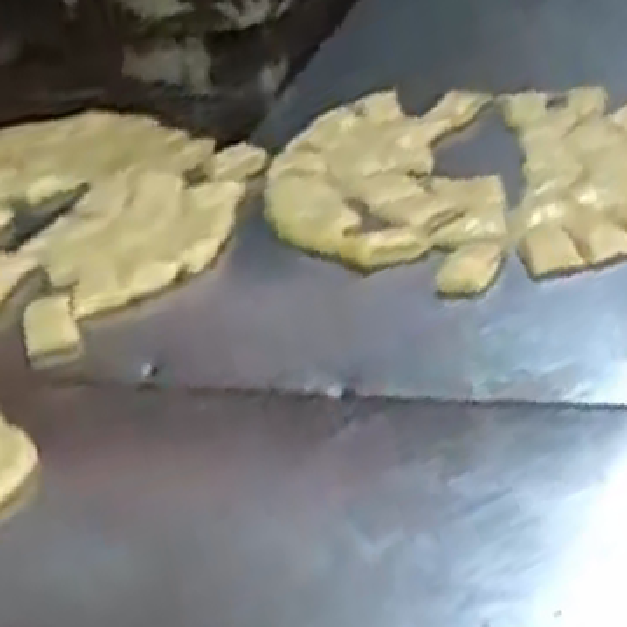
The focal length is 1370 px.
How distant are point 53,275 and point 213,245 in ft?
0.360

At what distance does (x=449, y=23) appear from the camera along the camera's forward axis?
1459 mm

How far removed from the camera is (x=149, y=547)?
28.23 inches

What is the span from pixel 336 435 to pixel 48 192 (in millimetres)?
377

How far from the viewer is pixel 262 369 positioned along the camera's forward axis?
837 millimetres

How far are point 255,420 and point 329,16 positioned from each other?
58.5 cm

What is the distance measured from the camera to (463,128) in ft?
3.427

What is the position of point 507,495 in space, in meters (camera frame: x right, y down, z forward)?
(0.101, 0.095, 0.708)

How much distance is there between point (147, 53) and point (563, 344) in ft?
1.759

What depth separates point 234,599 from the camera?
0.681 m

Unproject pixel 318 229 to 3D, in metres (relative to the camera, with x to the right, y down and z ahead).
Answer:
(0.004, -0.059, 0.968)

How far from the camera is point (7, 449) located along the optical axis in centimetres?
78.5

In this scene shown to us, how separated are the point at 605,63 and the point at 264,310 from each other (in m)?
0.673

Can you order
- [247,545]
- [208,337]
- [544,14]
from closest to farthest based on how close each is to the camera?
[247,545] → [208,337] → [544,14]

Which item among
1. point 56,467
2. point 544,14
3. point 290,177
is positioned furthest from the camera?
point 544,14

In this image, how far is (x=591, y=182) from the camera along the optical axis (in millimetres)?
932

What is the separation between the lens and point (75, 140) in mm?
1114

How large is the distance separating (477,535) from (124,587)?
0.591 ft

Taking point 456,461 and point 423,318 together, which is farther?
point 423,318

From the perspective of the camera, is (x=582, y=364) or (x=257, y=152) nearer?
(x=582, y=364)

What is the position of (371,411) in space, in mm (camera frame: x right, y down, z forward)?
(33, 57, 789)

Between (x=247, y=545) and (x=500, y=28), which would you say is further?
(x=500, y=28)

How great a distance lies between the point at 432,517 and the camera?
699 millimetres
